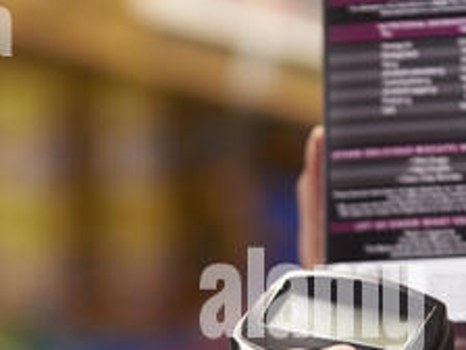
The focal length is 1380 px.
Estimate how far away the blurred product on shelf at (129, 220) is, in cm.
199.7
